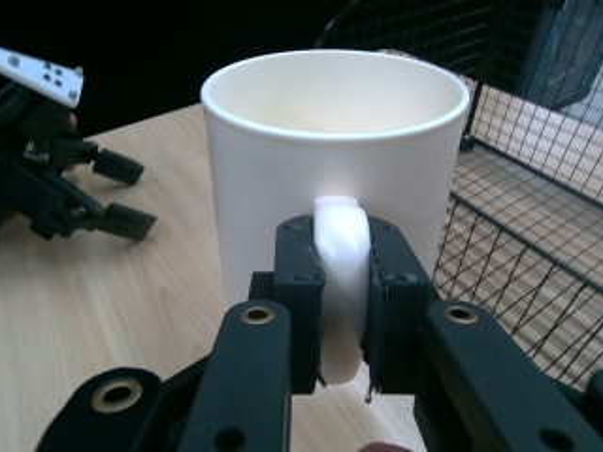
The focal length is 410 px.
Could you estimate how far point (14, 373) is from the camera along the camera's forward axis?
25.4 cm

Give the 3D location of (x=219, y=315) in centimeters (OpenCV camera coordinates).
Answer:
(-5.6, 6.1, 28.0)

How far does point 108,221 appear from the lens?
0.985ft

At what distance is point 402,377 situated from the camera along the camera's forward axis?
0.078 meters

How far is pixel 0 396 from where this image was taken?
0.243 meters

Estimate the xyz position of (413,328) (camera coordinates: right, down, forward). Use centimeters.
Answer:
(2.0, 1.9, 7.5)

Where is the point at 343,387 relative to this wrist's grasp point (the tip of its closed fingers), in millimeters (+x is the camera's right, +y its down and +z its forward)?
(16, 88, 127)

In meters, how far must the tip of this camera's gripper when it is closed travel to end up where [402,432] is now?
0.156

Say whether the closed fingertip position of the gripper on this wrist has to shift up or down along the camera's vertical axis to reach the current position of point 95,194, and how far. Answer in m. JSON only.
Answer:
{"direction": "up", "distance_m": 0.036}

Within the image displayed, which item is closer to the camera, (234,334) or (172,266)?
(234,334)

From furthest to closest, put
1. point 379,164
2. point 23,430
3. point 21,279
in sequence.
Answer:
point 21,279 > point 23,430 > point 379,164

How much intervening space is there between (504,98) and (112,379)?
551 mm

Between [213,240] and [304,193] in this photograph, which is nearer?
[304,193]

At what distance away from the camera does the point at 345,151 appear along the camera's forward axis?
0.295 feet

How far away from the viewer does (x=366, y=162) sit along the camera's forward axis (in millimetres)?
91

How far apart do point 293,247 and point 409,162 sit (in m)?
0.034

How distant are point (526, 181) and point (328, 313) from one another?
1.176 ft

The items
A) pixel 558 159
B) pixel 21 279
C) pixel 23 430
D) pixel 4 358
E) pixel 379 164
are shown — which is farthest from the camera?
pixel 558 159

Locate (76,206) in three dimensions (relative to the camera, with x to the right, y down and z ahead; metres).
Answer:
(-0.159, -0.014, 0.288)

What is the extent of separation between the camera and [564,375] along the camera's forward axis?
0.238 meters

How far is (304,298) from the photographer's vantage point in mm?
73

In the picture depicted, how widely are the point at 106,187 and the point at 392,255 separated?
0.376 meters

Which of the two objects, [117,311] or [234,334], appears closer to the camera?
[234,334]

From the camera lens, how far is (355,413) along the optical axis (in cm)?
22.8

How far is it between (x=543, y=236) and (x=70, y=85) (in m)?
0.365

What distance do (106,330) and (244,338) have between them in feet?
0.822

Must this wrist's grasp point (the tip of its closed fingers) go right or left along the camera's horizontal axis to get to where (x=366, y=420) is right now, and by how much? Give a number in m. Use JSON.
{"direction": "right", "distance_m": 0.027}
